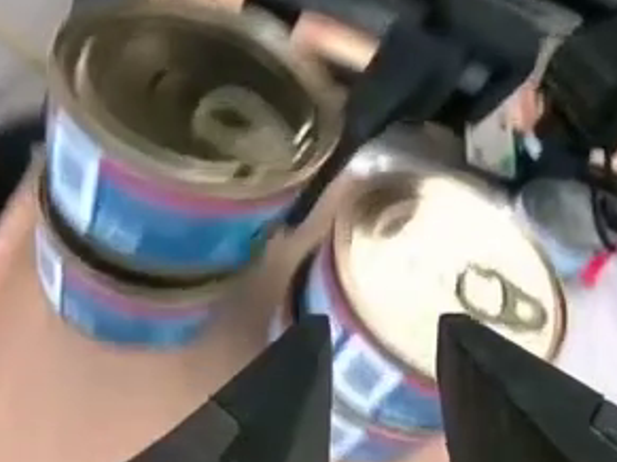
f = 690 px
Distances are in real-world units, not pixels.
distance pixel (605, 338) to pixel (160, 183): 0.497 m
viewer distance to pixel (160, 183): 0.168 m
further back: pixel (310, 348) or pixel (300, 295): pixel (300, 295)
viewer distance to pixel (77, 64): 0.176 m
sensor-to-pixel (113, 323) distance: 0.237 m
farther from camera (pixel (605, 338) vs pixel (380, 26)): pixel (605, 338)
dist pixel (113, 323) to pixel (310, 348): 0.162 m
